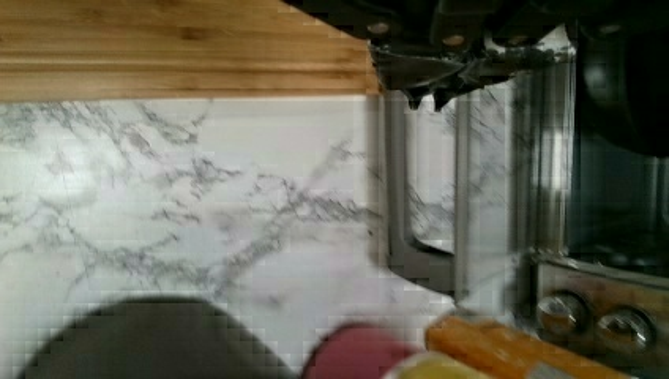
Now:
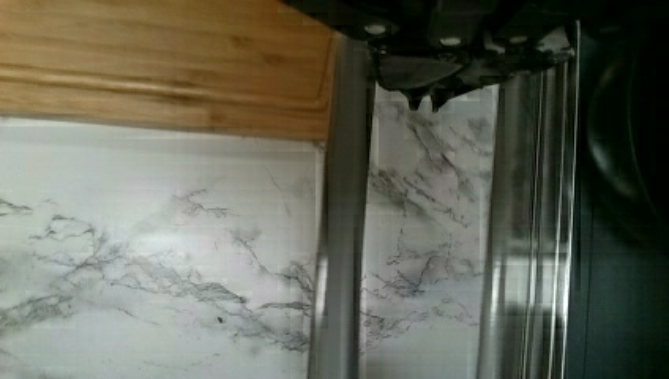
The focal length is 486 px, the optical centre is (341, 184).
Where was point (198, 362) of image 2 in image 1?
[360, 264]
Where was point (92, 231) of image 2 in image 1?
[284, 183]
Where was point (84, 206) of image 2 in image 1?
[276, 164]
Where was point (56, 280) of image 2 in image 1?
[266, 225]
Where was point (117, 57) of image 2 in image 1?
[302, 43]
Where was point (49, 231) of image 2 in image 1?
[257, 188]
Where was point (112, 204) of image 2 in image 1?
[294, 160]
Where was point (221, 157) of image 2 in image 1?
[358, 113]
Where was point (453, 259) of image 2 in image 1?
[491, 165]
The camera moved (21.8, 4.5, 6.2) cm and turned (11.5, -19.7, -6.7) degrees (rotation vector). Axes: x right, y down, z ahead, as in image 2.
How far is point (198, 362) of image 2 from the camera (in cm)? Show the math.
In image 1: (360, 264)
Lens distortion: small
Without the rotation = (360, 264) rotated by (-11.5, 19.7, 6.7) degrees = (526, 393)
Disparity in x = 526 - 198 = 328 px
Pixels from centre = 526 - 341 = 185 px
Depth = (focal length · move right - pixels from centre · move ahead) / disparity = (486 · 21.8 - 185 · 6.2) / 328 = (10594.8 - 1147) / 328 = 9447.8 / 328 = 28.8 cm
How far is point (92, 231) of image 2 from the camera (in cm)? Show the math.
In image 1: (284, 183)
Lens distortion: small
Without the rotation = (284, 183) rotated by (-11.5, 19.7, 6.7) degrees = (449, 287)
Disparity in x = 449 - 92 = 357 px
Pixels from centre = 449 - 341 = 108 px
Depth = (focal length · move right - pixels from centre · move ahead) / disparity = (486 · 21.8 - 108 · 6.2) / 357 = (10594.8 - 669.6) / 357 = 9925.2 / 357 = 27.8 cm
